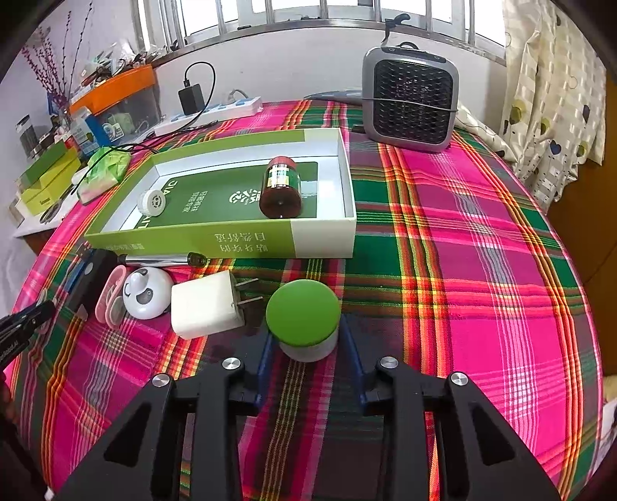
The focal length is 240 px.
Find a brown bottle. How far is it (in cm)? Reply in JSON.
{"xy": [282, 188], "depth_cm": 15.9}
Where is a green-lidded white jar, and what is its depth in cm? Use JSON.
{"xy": [303, 320], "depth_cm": 9.9}
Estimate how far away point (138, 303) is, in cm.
12.2
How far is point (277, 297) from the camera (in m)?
0.11
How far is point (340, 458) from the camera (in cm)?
8.1
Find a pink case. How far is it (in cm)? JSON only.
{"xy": [110, 301], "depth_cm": 12.5}
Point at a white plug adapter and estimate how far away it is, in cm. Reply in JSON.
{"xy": [208, 305], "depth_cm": 11.9}
